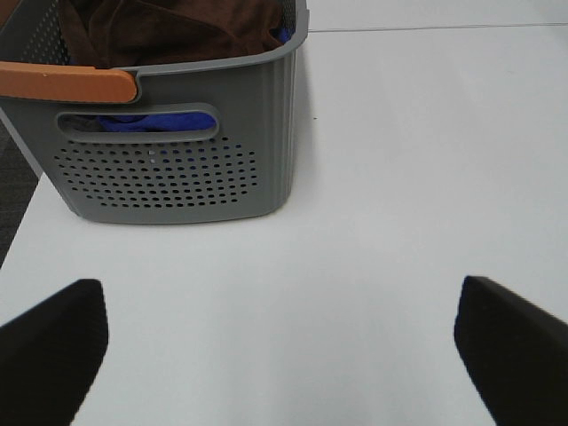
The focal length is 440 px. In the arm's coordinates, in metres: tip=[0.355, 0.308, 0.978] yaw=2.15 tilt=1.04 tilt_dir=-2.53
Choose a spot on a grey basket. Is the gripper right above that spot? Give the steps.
Grey basket: pixel (169, 177)
Going straight down, the gripper lands: below the image
Offset right in the image: about -0.103 m
Offset up in the image: about 0.202 m
Image right, in the arm's axes = (cos(yaw), sin(yaw)) = (cos(2.15), sin(2.15)) = (-0.547, 0.837)
Image up, in the arm's axes = (-sin(yaw), cos(yaw)) = (-0.837, -0.547)
Move = offset right * image right + offset up * image up = -0.103 * (-0.547, 0.837) + 0.202 * (-0.837, -0.547) = (-0.113, -0.197) m
Target = tip + move = (0.355, 0.308) + (-0.113, -0.197) = (0.242, 0.111) m
Length of the move = sqrt((-0.113)^2 + (-0.197)^2) = 0.227 m
Lined up (within 0.02 m)? 0.227 >= 0.02, so no
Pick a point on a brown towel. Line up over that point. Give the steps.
Brown towel: pixel (178, 27)
Going straight down, the gripper lands: below the image
Offset right in the image: about -0.111 m
Offset up in the image: about 0.370 m
Image right, in the arm's axes = (cos(yaw), sin(yaw)) = (cos(2.15), sin(2.15)) = (-0.547, 0.837)
Image up, in the arm's axes = (-sin(yaw), cos(yaw)) = (-0.837, -0.547)
Move = offset right * image right + offset up * image up = -0.111 * (-0.547, 0.837) + 0.370 * (-0.837, -0.547) = (-0.249, -0.295) m
Target = tip + move = (0.355, 0.308) + (-0.249, -0.295) = (0.106, 0.013) m
Length of the move = sqrt((-0.249)^2 + (-0.295)^2) = 0.386 m
Lined up before the move (within 0.02 m)? 0.386 >= 0.02, so no
